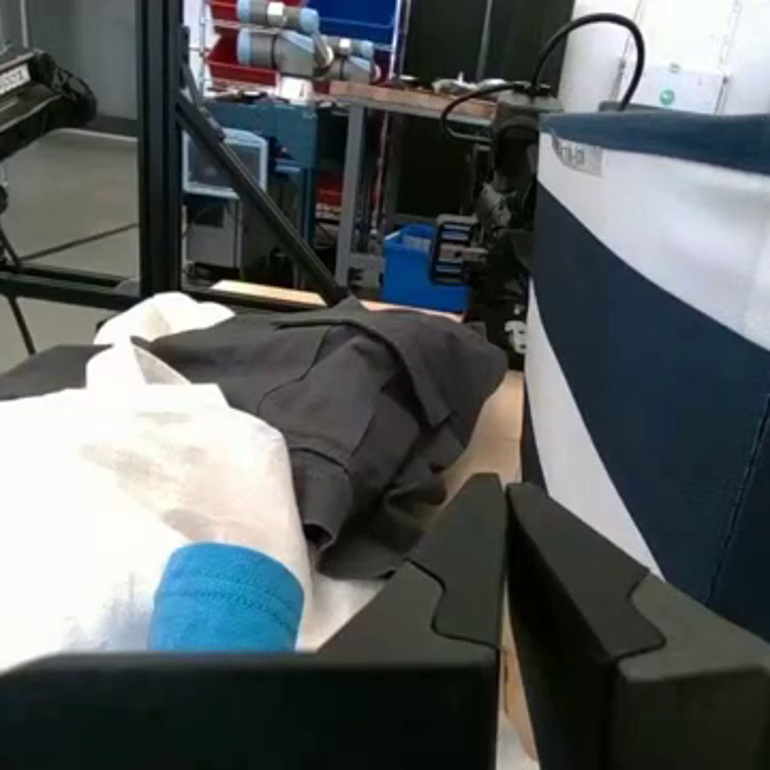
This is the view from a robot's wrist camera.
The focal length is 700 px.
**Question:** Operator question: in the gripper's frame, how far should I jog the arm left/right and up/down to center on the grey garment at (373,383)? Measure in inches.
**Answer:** Go 2 inches left and 4 inches down.

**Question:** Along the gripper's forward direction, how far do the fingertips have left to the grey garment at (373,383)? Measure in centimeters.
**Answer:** Around 33 centimeters to go.

